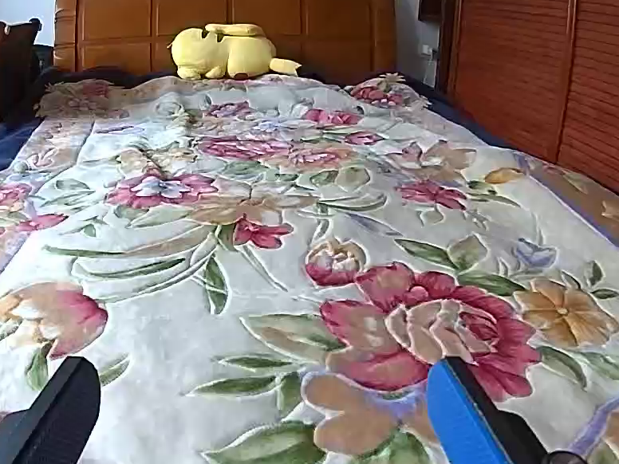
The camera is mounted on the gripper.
Q: Pulling the yellow plush toy at (x=210, y=53) to centre it in the picture: is the trailing edge its left or right side? Format: JSON
A: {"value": "left"}
Q: If this image were displayed normally, would the yellow plush toy at (x=210, y=53) show up on the right or left half? Format: JSON
A: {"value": "left"}
